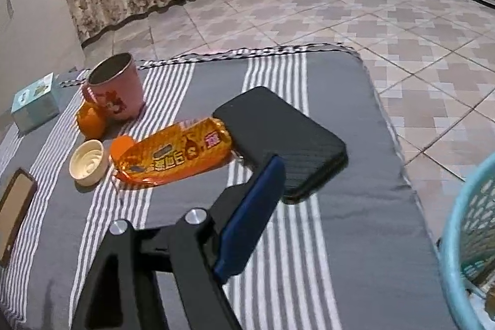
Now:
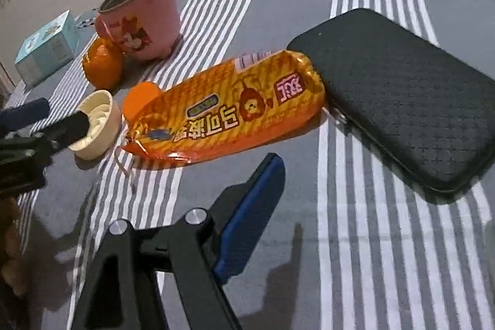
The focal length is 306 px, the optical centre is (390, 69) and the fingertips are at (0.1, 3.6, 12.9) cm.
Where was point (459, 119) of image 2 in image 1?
[304, 156]
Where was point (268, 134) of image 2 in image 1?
[201, 167]
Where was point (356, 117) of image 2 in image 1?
[248, 156]
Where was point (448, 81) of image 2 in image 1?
[302, 134]
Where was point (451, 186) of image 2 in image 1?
[293, 194]
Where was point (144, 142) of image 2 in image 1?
[128, 173]
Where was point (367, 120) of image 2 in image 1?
[252, 157]
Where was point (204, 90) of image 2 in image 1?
[163, 141]
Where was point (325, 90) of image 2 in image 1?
[232, 141]
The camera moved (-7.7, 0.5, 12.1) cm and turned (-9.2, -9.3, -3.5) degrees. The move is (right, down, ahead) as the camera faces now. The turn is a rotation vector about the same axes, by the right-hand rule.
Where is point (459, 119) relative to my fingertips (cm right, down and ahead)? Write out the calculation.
In image 1: (304, 156)
Lens distortion: too large to triangulate
Depth by eye: about 16.3 cm
Right of the camera = (x - centre x) * depth / focal length = (459 - 390) * 16.3 / 306 = 3.7 cm
Down from the camera = (y - centre y) * depth / focal length = (119 - 69) * 16.3 / 306 = 2.7 cm
From the fingertips = (right, down, depth) - fingertips = (3.7, 2.7, 16.3) - (0.1, 3.6, 12.9) = (3.6, -0.9, 3.4) cm
Between the fingers? no
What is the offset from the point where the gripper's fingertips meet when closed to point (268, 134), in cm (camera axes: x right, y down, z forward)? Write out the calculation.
In image 1: (201, 167)
Lens distortion: too large to triangulate
Depth by eye: about 17.2 cm
Right of the camera: about -7.4 cm
Down from the camera: about 3.9 cm
From the fingertips = (right, down, depth) - fingertips = (-7.4, 3.9, 17.2) - (0.1, 3.6, 12.9) = (-7.5, 0.3, 4.3) cm
Between the fingers? no
